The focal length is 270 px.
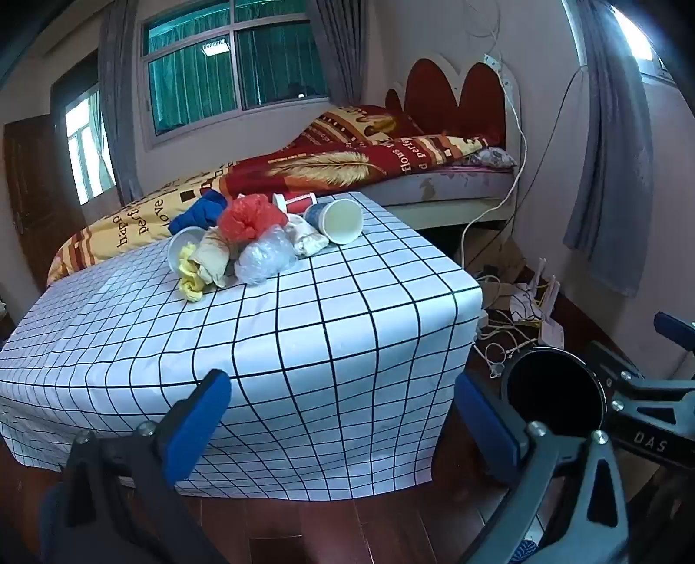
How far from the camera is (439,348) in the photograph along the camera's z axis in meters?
0.29

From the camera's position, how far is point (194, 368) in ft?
0.75

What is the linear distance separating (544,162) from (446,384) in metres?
0.96

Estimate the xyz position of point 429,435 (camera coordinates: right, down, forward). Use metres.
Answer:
(0.158, 0.249, 0.409)

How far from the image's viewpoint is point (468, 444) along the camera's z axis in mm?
507

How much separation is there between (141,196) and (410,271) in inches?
94.20

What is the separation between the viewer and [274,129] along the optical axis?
1.79m

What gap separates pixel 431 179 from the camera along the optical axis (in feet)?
2.55

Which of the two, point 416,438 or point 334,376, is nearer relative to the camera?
point 334,376

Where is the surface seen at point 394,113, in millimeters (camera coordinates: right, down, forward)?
(336, -1149, 1364)

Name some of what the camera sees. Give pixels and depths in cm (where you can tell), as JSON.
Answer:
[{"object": "clear bag", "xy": [264, 257]}, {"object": "tipped blue paper cup", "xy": [336, 221], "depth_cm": 38.3}, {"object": "checked desk", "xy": [304, 346], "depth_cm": 24.2}, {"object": "red plastic bag", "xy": [247, 219], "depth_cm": 30.2}]

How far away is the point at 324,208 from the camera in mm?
372

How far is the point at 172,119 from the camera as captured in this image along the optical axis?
60.76 inches

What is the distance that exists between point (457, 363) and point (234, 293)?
30.1cm

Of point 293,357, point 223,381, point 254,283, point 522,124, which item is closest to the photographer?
point 223,381

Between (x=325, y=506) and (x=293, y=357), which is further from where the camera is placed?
(x=325, y=506)

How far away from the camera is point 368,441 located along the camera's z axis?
0.37 m

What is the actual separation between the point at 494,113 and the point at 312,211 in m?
1.00
